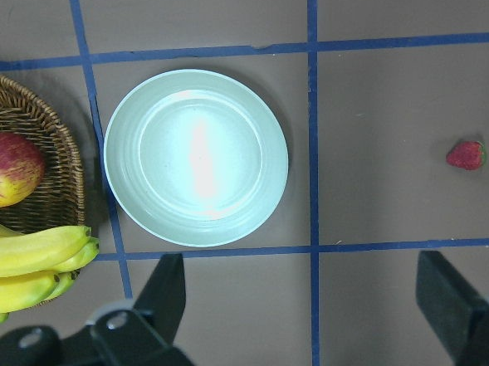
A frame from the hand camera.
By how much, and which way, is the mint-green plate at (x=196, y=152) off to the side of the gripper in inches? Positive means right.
-4.0
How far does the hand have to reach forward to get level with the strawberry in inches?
10.3
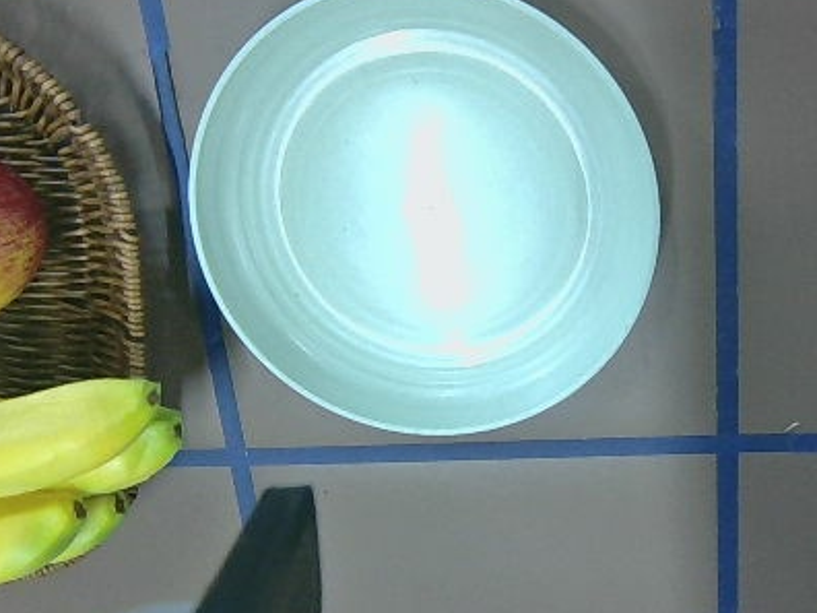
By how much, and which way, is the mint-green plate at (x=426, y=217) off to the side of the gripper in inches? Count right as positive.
-2.5
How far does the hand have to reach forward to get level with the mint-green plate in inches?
10.3
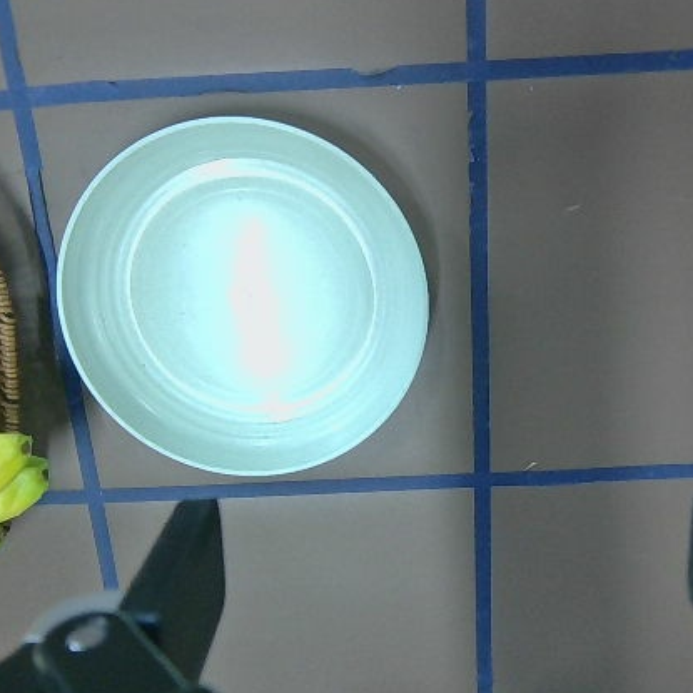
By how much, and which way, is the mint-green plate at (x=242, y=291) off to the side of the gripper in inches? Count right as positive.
-4.1
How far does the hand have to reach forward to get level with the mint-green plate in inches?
10.7
